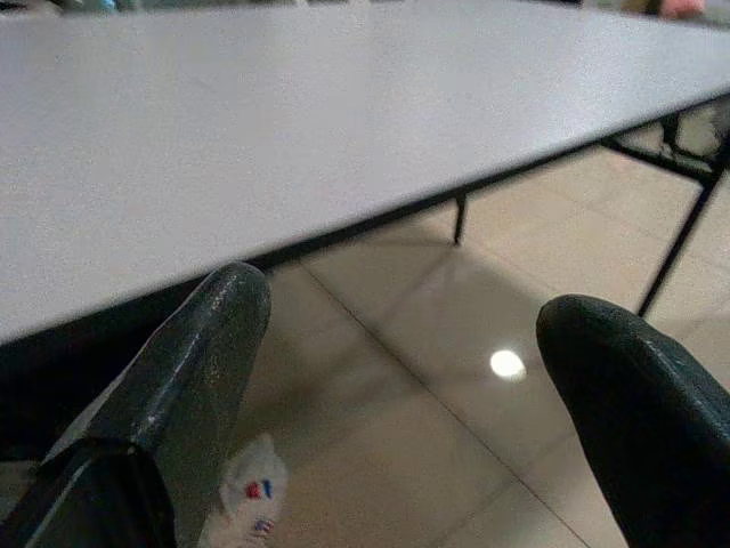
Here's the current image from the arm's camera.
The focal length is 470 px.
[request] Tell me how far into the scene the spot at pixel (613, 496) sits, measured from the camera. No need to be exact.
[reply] 0.08 meters
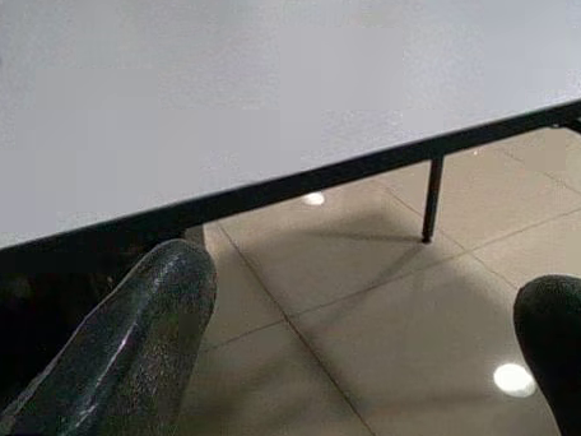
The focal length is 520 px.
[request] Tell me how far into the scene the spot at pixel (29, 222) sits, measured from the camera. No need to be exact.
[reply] 0.24 meters
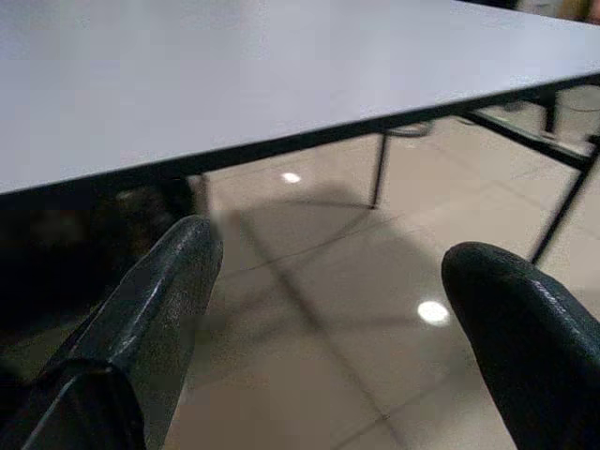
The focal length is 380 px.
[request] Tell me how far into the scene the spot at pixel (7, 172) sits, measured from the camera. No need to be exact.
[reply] 0.22 meters
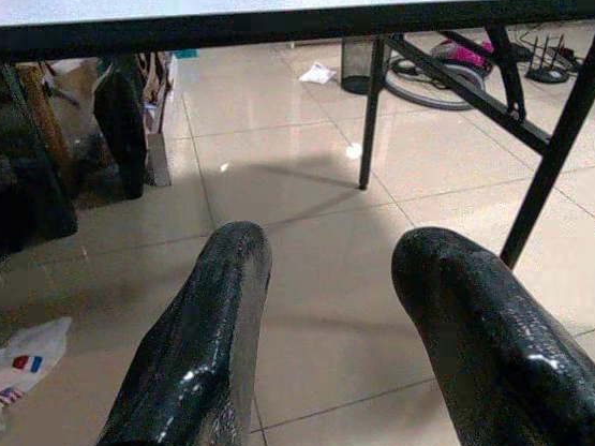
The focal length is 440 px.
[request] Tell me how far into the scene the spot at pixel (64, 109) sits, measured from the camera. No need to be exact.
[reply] 1.09 meters
